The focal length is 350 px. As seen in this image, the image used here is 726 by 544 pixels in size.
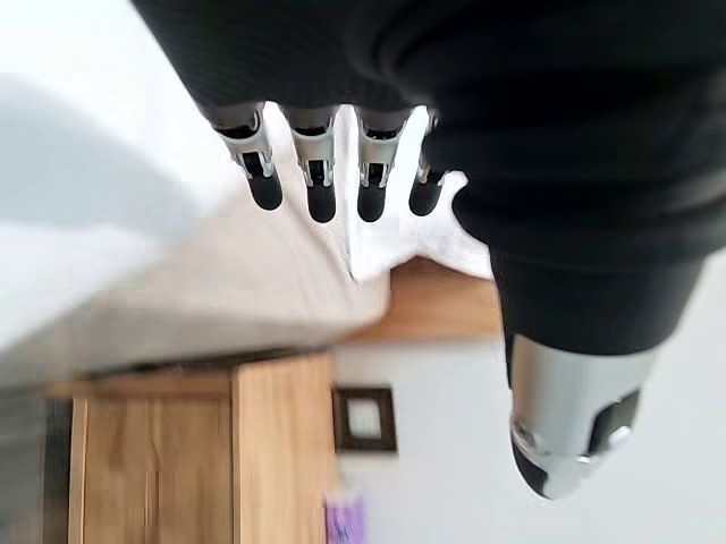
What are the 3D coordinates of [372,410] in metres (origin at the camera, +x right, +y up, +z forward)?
(0.003, -0.268, 0.800)

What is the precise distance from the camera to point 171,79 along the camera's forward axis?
0.192 meters

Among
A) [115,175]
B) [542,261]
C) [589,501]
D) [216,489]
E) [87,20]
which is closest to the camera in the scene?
[542,261]

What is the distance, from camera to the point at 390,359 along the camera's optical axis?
807 millimetres

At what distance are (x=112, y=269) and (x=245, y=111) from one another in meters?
0.158

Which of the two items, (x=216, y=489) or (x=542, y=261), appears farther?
(x=216, y=489)

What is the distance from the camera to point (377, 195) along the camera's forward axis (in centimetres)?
17.2

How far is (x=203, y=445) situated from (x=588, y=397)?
1.778 ft

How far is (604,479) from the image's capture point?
679 millimetres

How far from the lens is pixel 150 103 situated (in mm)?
186

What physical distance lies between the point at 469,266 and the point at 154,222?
1.826 ft

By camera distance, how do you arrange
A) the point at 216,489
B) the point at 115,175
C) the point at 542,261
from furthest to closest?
the point at 216,489 > the point at 115,175 > the point at 542,261

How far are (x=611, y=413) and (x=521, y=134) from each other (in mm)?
66

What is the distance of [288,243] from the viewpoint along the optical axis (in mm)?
355

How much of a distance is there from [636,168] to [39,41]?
0.212 meters

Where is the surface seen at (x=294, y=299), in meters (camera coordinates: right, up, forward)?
(-0.090, -0.009, 0.416)

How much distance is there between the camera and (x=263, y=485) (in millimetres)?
517

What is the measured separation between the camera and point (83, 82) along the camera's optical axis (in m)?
0.158

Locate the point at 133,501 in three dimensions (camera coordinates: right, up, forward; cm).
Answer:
(-35.3, -31.2, 52.8)

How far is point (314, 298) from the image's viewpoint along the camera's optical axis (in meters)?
0.450

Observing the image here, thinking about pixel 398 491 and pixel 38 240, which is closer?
pixel 38 240

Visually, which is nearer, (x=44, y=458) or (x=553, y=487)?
(x=553, y=487)

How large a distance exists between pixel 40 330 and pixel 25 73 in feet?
0.487
